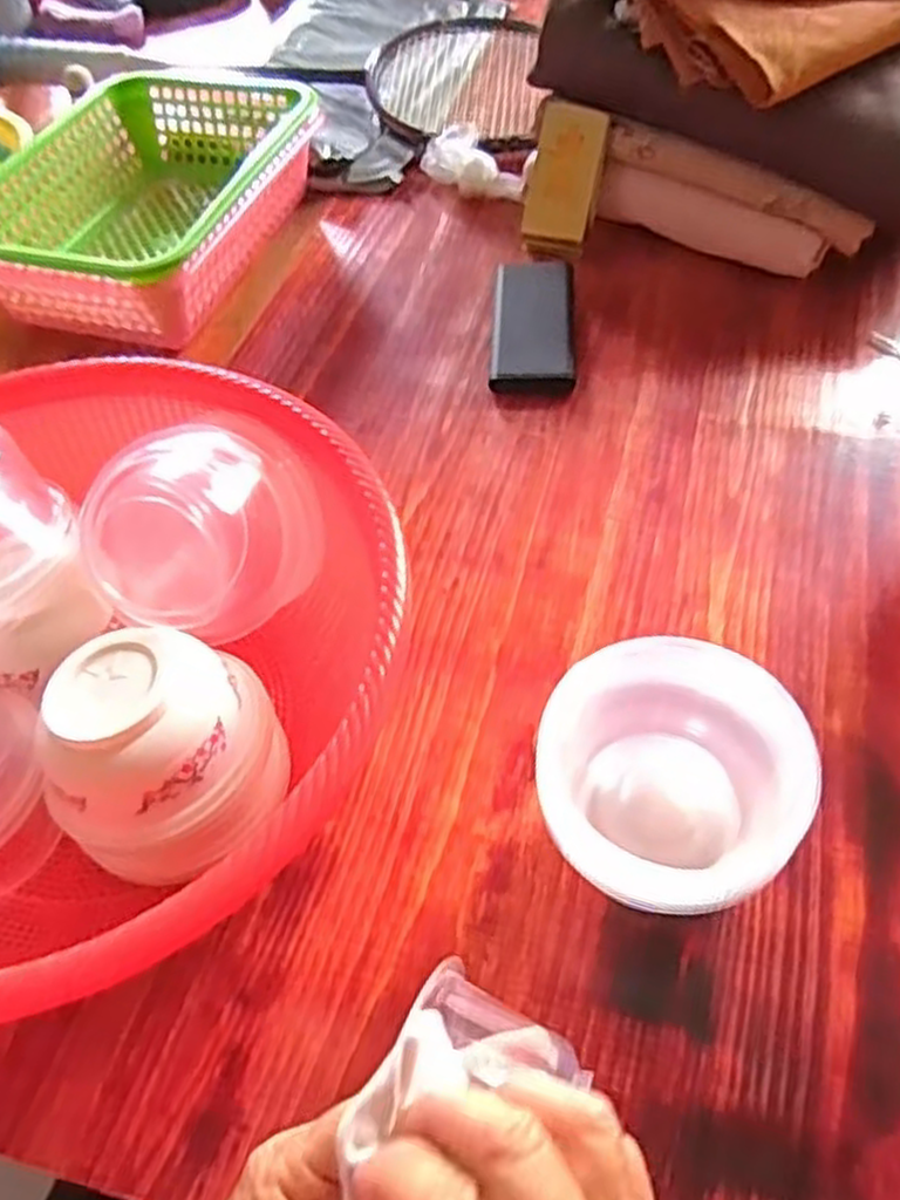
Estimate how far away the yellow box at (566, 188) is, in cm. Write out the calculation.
Endpoints: (579, 105), (547, 255)
Real span ≈ 12.8 cm
Span in pixels = √((579 − 547)² + (255 − 105)²) = 153 px
Focal length ≈ 880 px
Distance from the camera = focal length × real span / span in pixels = 880 × 12.8 / 153 = 73.6 cm
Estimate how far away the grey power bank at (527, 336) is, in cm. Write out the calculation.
Endpoints: (534, 261), (534, 395)
Real span ≈ 10.4 cm
Span in pixels = 395 − 261 = 134 px
Distance from the camera = focal length × real span / span in pixels = 880 × 10.4 / 134 = 68.3 cm
